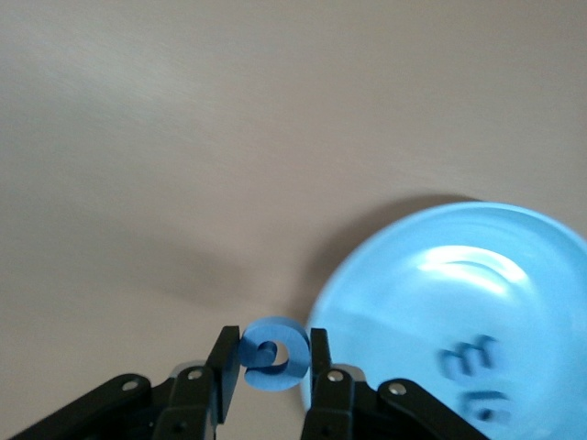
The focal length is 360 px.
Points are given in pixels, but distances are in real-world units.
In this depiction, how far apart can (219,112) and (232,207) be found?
0.058 meters

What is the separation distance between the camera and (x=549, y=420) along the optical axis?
235 mm

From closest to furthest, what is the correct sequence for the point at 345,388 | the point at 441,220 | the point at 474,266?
the point at 345,388 < the point at 441,220 < the point at 474,266

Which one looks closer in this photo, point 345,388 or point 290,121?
point 345,388

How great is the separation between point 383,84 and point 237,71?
0.089m

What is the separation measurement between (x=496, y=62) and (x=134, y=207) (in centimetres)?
24.0

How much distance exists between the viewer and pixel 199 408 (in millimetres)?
93

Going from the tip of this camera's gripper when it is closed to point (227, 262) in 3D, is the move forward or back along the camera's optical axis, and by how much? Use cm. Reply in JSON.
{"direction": "forward", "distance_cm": 6.2}

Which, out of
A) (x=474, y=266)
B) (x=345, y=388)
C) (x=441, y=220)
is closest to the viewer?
(x=345, y=388)

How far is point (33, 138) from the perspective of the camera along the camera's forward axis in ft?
0.697

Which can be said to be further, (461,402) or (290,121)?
(461,402)

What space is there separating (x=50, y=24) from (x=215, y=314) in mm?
198

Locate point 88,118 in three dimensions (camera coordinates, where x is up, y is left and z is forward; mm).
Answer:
(63, 125, 212)

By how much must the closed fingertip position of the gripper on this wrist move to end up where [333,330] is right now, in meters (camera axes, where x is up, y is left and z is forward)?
(-0.004, -0.033, 0.055)

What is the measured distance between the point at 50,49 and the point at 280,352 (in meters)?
0.218

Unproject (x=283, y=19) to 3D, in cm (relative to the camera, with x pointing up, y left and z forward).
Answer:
(12.1, 0.7, 20.8)

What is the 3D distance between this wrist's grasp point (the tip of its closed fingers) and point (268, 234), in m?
0.082

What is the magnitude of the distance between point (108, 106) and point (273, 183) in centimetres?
10.9

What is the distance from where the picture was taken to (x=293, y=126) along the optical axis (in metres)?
0.217

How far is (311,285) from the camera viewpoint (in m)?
0.229

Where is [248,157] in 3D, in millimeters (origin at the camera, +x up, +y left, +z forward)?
(41, 30, 218)

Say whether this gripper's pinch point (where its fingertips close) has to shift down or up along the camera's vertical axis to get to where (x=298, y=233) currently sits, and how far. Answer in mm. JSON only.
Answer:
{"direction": "up", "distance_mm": 56}

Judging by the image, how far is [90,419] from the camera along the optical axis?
94 mm

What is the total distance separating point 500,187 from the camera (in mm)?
225

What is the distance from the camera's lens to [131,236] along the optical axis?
0.728 feet

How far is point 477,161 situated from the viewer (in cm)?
22.3
